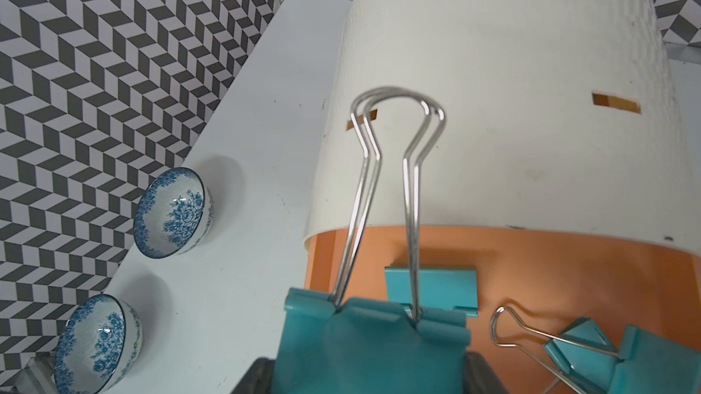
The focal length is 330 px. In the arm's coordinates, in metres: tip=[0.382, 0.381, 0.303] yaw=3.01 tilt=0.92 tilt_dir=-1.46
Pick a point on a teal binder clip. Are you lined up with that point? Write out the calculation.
Teal binder clip: pixel (371, 370)
Where the gripper would land, going straight down: (354, 366)
Offset right in the picture ~ 0.009 m
Offset up in the picture ~ 0.000 m
Picture right, in the arm's axes = (cos(yaw), sin(yaw)) = (cos(3.01), sin(3.01)) = (-0.991, 0.131)
Picture up, in the arm's axes = (-sin(yaw), cos(yaw)) = (-0.131, -0.991)
Move = offset right * picture right + offset up * picture up = 0.009 * (-0.991, 0.131) + 0.000 * (-0.131, -0.991) = (-0.009, 0.001) m
Target = tip + move = (0.382, 0.381) + (-0.009, 0.001) = (0.373, 0.382) m
Distance to move = sqrt((-0.009)**2 + 0.001**2) = 0.009 m
Lined up (within 0.02 m)? 0.009 < 0.02, so yes
